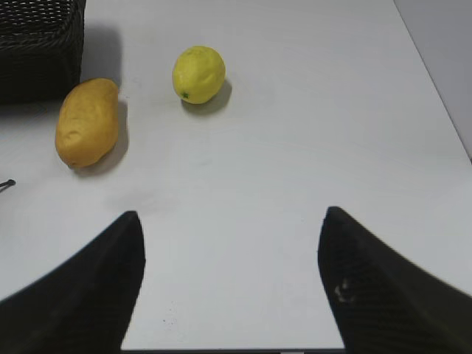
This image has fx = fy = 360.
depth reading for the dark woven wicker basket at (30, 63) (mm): 436
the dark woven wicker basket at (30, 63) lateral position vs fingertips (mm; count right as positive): -236
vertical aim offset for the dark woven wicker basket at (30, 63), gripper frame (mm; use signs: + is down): -2
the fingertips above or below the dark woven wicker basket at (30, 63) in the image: below
